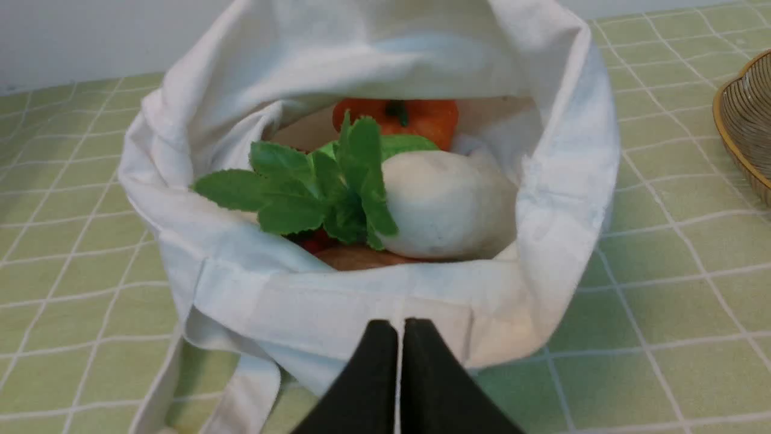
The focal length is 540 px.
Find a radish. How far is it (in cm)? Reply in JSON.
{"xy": [449, 201], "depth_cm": 22.3}
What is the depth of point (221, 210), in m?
0.224
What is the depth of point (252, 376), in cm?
26.1
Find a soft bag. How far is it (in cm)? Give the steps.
Position in the image: (373, 301)
Edges: (158, 242), (615, 111)
Apparent size = sqrt((615 - 158)**2 + (242 - 111)**2) = 475 px
Physical size ~ 18.3 cm
Depth = focal length * physical size / apparent size = 540 * 18.3 / 475 = 20.8 cm
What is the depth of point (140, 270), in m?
0.337
